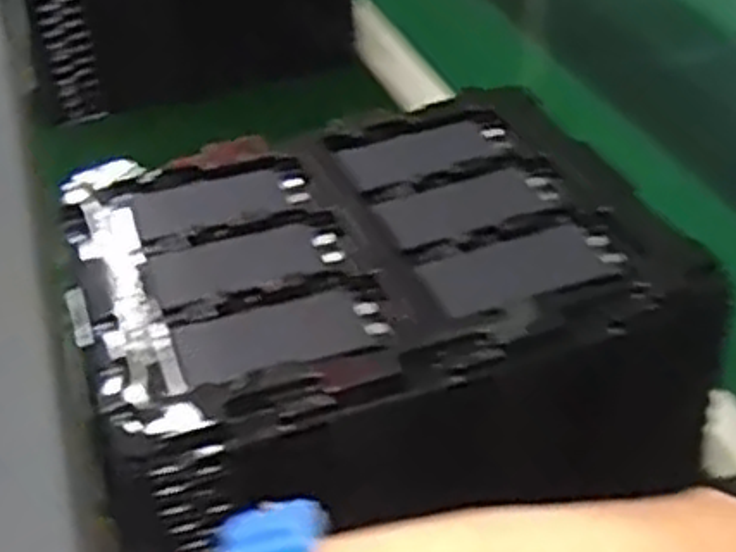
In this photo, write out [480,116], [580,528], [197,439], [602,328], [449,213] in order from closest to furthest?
[580,528] < [197,439] < [602,328] < [449,213] < [480,116]

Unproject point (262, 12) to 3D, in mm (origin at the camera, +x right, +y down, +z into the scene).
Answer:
(-86, -214, 855)

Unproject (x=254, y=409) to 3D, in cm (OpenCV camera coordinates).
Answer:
(-4.6, 5.4, 43.5)

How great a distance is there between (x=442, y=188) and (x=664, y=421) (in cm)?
15.7

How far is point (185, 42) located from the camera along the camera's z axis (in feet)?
2.771

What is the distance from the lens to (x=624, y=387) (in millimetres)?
479

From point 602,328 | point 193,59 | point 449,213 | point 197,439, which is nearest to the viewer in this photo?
point 197,439

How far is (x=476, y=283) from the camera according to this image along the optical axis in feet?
1.597

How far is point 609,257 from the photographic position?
0.503 meters

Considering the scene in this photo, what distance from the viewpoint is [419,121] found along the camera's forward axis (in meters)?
0.601

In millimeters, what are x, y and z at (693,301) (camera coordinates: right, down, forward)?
(142, 11, 471)

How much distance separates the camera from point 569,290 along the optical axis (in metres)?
0.487

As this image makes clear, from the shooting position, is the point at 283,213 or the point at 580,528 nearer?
the point at 580,528

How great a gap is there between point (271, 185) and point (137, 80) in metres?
0.348

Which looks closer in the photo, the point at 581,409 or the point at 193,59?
the point at 581,409

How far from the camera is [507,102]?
621 millimetres

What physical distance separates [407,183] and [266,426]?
17.6 centimetres

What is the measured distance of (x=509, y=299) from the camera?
485 mm

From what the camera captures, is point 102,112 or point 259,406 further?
point 102,112

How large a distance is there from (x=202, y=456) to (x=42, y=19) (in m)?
0.571

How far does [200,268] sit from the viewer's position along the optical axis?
0.506m

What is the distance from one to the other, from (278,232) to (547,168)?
14.5cm
